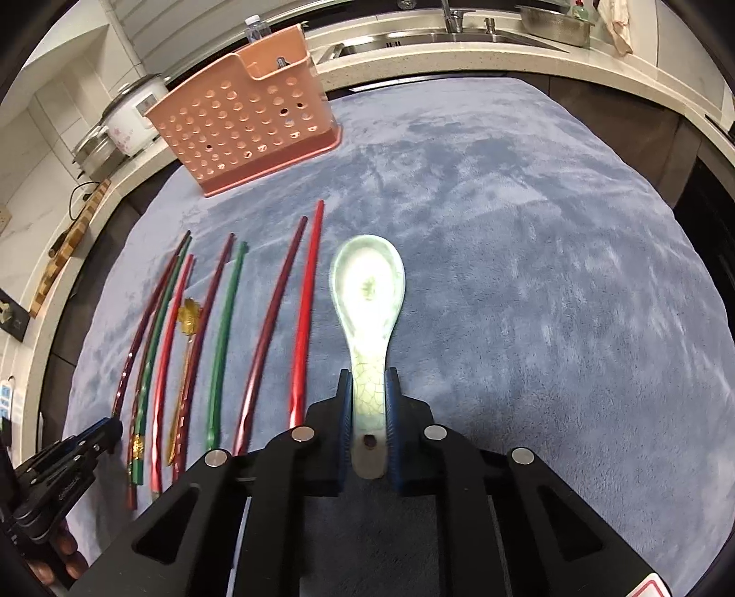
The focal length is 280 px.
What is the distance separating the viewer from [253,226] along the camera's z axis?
218mm

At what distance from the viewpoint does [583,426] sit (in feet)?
0.29

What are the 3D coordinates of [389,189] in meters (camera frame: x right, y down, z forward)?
(0.014, -0.085, 0.191)

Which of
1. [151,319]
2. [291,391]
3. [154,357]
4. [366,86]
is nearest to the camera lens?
[291,391]

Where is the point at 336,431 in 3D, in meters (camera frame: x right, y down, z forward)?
(-0.010, 0.038, 0.083)

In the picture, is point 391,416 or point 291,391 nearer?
point 391,416

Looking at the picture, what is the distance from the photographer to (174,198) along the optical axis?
0.34m

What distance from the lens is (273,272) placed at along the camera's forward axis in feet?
0.60

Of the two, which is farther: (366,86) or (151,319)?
(366,86)

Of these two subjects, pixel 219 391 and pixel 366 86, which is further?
pixel 366 86

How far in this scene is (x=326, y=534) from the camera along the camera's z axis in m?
0.10

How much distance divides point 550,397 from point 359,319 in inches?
3.85

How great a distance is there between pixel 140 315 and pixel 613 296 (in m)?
0.37

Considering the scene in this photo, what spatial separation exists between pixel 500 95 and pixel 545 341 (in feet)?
1.08

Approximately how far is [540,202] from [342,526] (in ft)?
0.70

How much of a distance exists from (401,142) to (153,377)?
287 mm

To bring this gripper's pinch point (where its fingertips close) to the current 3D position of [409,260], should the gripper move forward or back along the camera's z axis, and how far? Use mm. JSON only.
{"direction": "forward", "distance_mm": 27}

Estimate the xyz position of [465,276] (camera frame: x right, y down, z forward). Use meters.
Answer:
(0.050, -0.017, 0.143)

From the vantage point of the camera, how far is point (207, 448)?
12.9 cm

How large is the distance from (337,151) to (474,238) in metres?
0.17

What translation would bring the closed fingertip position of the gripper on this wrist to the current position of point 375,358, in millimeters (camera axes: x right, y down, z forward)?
(2, -14, 0)

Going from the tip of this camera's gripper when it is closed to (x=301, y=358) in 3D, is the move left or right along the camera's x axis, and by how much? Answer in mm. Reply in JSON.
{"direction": "left", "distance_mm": 36}

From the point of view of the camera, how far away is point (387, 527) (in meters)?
0.09

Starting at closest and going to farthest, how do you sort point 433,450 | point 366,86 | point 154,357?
1. point 433,450
2. point 154,357
3. point 366,86

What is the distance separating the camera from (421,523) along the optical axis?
0.09 metres

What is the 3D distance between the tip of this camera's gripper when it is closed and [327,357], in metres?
0.03

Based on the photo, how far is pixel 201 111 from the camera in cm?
19.4
